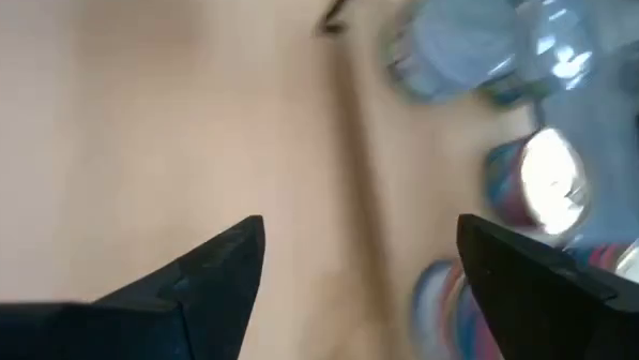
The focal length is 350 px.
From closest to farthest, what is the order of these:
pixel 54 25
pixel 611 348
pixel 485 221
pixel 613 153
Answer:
pixel 611 348 < pixel 485 221 < pixel 54 25 < pixel 613 153

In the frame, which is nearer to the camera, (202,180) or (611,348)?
(611,348)

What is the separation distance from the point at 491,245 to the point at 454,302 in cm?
19.7

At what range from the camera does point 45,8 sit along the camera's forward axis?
0.764 feet

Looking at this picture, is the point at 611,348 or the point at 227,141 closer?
the point at 611,348

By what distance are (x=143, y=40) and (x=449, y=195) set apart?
26.4cm

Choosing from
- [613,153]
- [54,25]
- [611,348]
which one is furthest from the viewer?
[613,153]

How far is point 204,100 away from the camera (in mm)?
267

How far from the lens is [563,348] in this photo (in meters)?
0.07

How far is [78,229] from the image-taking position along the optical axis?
22.4 centimetres

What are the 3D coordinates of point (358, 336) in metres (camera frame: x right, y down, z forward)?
(0.032, 0.131, 0.289)

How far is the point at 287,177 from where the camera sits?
28.5cm

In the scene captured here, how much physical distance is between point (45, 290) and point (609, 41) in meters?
3.01

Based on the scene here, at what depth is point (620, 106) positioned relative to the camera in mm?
2135

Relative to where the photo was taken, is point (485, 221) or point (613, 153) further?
point (613, 153)

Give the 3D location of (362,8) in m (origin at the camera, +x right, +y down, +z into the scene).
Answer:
(0.035, -0.141, 0.284)

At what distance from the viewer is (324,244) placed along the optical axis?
28.9 centimetres

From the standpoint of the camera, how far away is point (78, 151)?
23.0 centimetres

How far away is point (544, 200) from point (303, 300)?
21.5 centimetres

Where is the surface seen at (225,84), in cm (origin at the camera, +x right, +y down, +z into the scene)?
(-7.3, -7.5, 27.5)

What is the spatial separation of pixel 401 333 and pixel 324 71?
0.742 feet

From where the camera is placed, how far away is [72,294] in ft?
0.72

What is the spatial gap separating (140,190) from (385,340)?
230 mm
